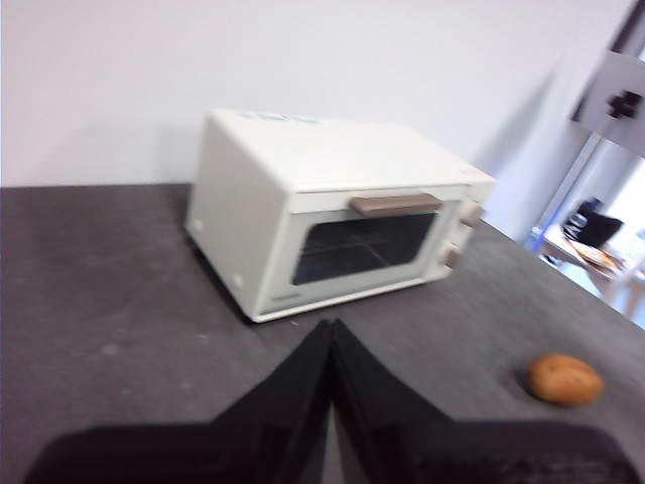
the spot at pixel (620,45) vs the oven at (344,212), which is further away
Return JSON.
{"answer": "spot at pixel (620,45)"}
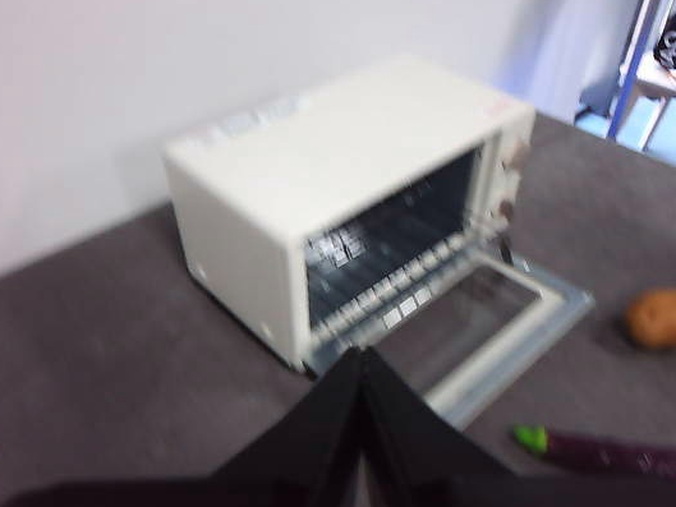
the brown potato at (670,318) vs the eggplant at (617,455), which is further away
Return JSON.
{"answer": "brown potato"}
